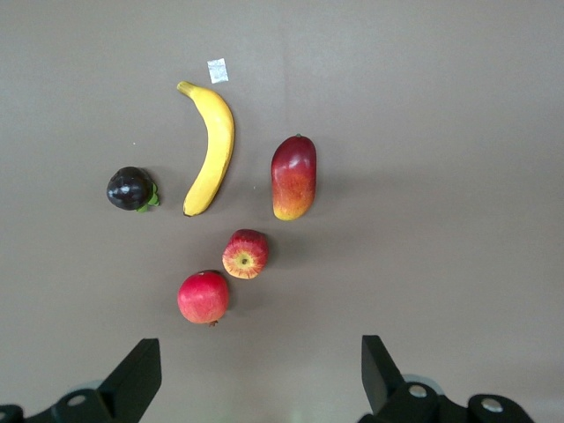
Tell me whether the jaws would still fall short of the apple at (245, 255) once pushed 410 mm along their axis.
No.
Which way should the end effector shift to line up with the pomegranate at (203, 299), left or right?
Left.
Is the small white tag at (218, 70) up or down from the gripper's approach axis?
Up.
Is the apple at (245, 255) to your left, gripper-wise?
Yes.
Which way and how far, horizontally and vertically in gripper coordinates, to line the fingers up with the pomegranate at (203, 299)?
11.2 cm left and 9.3 cm down.
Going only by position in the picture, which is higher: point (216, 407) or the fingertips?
The fingertips.
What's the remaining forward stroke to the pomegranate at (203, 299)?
Roughly 33.8 cm.
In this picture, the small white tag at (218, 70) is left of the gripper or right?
Left.
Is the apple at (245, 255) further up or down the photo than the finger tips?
Up.
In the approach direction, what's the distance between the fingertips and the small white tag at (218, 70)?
Roughly 33.2 cm.
